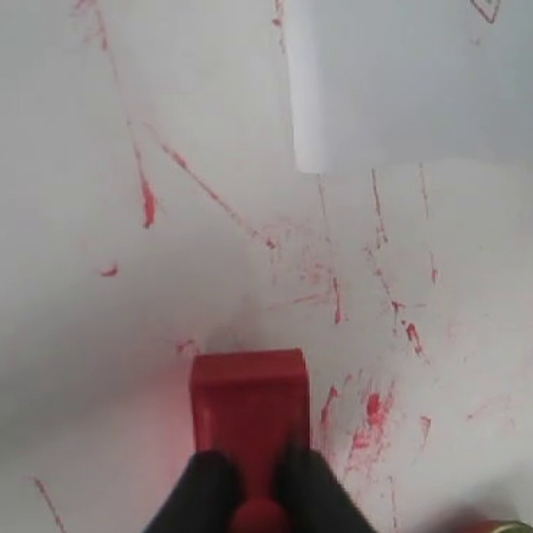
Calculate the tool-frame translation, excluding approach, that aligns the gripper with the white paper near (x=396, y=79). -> Go 3.3 cm right and 6.5 cm up.
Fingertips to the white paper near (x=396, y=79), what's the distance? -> Around 10.3 cm to the white paper near (x=396, y=79).
